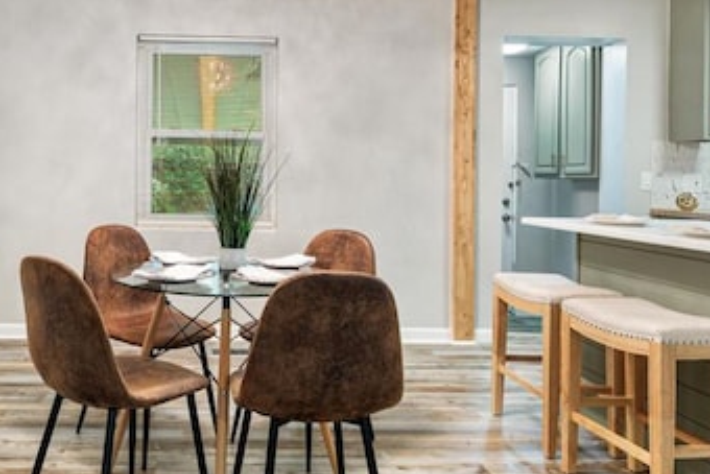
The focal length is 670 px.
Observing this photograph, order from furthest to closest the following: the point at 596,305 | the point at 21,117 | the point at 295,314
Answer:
the point at 21,117 > the point at 596,305 > the point at 295,314

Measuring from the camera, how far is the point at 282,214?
432 cm

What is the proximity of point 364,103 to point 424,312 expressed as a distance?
1423 mm

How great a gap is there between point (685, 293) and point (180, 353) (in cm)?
252

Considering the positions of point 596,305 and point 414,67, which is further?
point 414,67

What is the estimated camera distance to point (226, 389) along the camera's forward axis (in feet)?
6.45

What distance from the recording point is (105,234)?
9.39 feet

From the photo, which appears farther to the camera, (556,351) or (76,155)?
(76,155)

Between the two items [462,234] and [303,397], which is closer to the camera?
[303,397]

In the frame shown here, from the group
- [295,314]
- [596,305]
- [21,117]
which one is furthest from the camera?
[21,117]

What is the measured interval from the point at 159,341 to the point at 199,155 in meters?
1.97

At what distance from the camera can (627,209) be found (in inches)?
193

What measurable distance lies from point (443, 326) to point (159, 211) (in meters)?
2.00

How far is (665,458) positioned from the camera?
7.34 ft

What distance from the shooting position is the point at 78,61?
12.8 ft

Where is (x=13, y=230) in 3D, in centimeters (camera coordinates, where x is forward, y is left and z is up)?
(393, 214, 3)

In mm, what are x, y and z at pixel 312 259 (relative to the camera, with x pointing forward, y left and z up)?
(2600, 173, -84)

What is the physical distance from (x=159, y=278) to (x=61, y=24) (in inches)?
106

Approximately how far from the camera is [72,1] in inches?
152

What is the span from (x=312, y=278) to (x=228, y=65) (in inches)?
116

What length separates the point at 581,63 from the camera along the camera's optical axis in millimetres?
5292

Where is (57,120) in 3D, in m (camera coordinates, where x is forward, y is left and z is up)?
(3.92, 1.87, 0.73)

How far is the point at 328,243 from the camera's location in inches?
118
